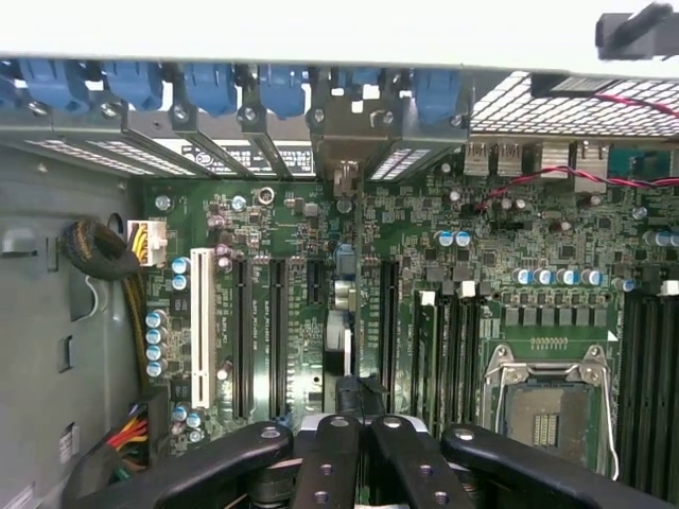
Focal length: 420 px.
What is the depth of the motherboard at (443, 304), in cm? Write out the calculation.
Real size ≈ 27.4 cm
Opposite edges: (148, 290), (622, 314)
Size in pixels = √((622 - 148)² + (314 - 290)²) = 475 px
Distance = focal length · real size / size in pixels = 420 · 27.4 / 475 = 24.2 cm
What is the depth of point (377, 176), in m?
0.209
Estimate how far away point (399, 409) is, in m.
0.238
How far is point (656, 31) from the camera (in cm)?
8.4
